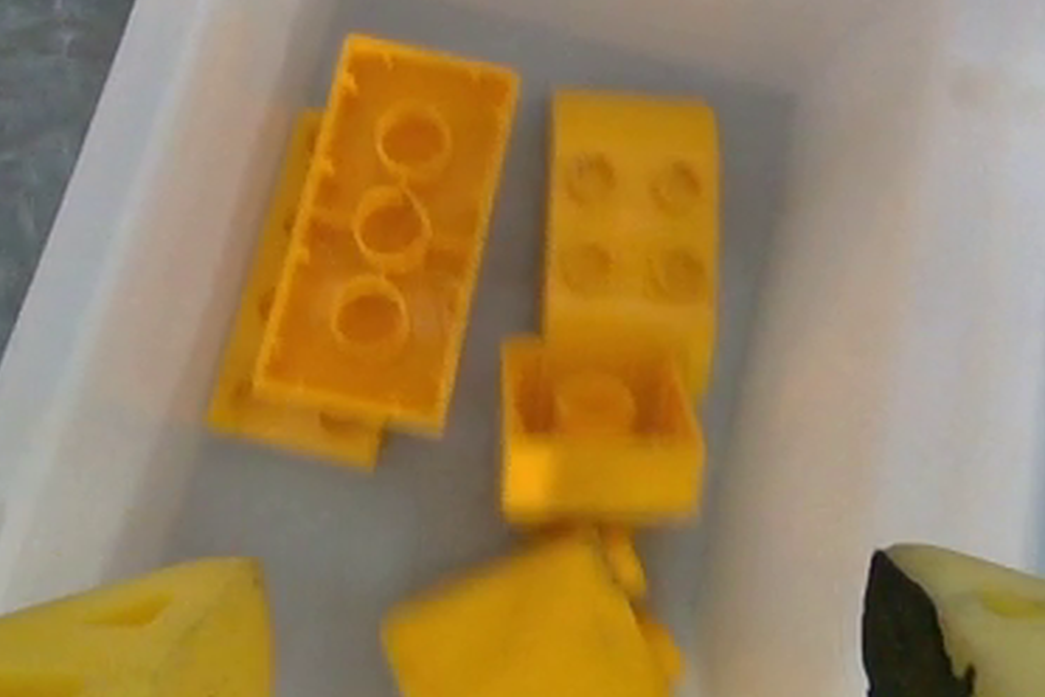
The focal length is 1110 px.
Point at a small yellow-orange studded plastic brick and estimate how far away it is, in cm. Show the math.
Location: (397, 203)
Edge pixels: (346, 413), (427, 51)
Apparent span = sqrt((427 - 346)**2 + (413 - 51)**2) = 371 px
Actual span ~ 6.5 cm
Distance from the camera = focal length * actual span / apparent span = 1110 * 6.5 / 371 = 19.4 cm
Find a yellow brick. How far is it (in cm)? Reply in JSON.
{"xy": [535, 673], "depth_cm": 17.4}
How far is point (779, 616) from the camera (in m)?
0.160
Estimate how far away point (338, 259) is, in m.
0.197
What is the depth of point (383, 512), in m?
0.208
